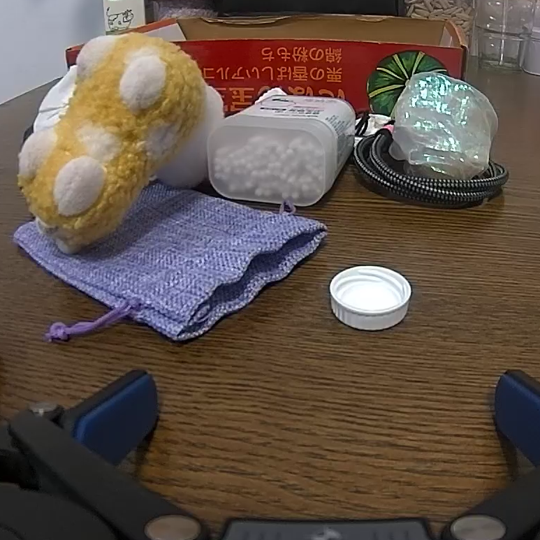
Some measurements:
What's the grasp width for the white ribbed round bottle cap at (x=367, y=297)? Reply in plain English. Looks like 0.030 m.
From this vantage point, how far off is the white ribbed round bottle cap at (x=367, y=297)? Reply in plain English. I'd estimate 0.192 m.
Please tell me the depth of the cardboard box at (x=360, y=60) as seen from the camera. Reply in plain English. Roughly 0.351 m from the viewpoint.
